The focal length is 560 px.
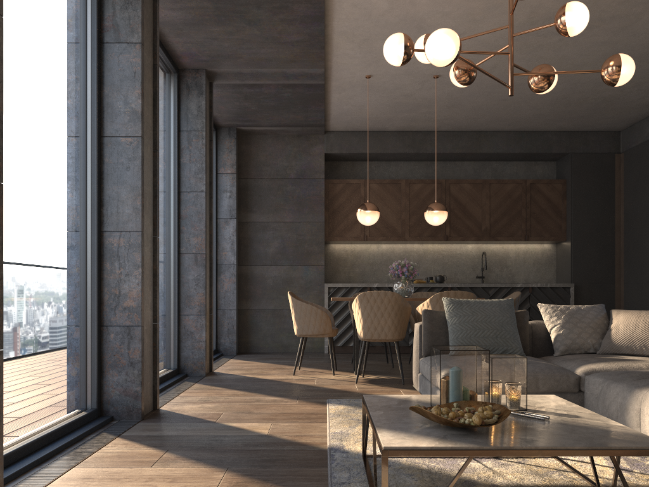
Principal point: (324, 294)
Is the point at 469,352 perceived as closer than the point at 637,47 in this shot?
Yes

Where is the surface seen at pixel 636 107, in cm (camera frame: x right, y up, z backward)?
(376, 225, -674)

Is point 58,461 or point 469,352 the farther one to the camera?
point 58,461

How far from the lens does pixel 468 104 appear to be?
6.65 meters

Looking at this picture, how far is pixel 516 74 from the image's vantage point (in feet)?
11.5

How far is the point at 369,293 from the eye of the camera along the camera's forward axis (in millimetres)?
4937

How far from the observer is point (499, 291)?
301 inches

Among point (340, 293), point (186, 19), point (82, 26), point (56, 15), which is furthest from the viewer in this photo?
point (340, 293)

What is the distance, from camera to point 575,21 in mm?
3237

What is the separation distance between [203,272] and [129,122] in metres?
2.10

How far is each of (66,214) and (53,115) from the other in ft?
1.76

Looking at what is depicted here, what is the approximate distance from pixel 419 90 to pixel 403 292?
2.31 meters

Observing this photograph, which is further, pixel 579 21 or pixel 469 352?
pixel 579 21

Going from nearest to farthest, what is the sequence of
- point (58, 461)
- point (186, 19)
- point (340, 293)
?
point (58, 461) < point (186, 19) < point (340, 293)

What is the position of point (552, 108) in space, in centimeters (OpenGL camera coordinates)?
(276, 226, -679)

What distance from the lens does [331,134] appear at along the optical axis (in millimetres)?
7713

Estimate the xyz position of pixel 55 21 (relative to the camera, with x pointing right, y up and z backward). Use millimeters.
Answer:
(-1461, 1485, -3039)

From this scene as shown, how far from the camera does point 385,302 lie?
4923mm

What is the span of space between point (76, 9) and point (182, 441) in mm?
2584

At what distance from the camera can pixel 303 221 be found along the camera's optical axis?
7.71 m

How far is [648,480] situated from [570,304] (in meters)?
5.68

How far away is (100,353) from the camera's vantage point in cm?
355

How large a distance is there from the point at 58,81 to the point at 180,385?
8.91ft
